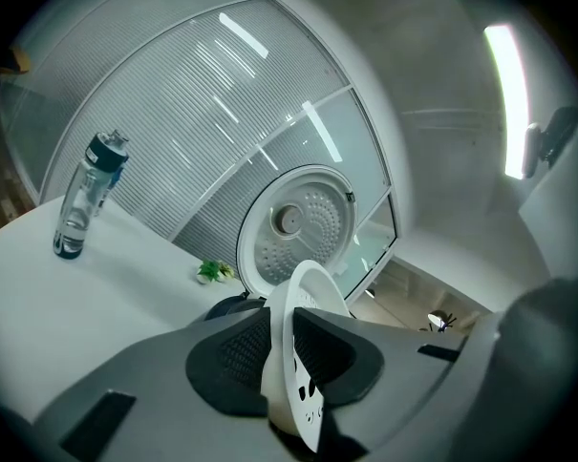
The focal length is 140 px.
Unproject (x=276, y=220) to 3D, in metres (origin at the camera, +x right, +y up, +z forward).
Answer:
(-0.019, 0.015, 0.217)

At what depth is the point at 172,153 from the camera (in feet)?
1.93

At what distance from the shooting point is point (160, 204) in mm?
634

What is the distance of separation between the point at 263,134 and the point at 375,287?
18.235 feet

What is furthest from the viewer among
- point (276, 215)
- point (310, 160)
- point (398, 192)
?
point (398, 192)

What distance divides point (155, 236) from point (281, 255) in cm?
51.4

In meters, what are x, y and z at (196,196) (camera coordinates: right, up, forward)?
(-0.525, 0.204, 0.720)

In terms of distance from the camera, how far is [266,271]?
24.3 centimetres

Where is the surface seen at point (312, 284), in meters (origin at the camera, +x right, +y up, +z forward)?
(0.030, -0.067, 0.171)

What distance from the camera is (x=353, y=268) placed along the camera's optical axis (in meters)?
1.98

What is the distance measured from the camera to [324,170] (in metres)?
0.22

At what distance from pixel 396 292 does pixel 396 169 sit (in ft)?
13.83

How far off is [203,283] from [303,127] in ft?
3.46

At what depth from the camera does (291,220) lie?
22.9cm

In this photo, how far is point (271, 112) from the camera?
73.7 centimetres

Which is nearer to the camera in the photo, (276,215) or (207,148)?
(276,215)

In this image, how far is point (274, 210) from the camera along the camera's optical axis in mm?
208

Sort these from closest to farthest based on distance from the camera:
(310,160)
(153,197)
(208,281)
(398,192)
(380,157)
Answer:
(208,281)
(153,197)
(310,160)
(380,157)
(398,192)

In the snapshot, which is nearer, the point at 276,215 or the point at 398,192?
the point at 276,215

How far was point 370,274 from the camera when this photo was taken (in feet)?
5.97

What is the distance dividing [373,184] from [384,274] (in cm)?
383.8

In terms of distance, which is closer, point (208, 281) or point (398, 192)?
point (208, 281)

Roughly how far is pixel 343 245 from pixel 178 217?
33.93 inches
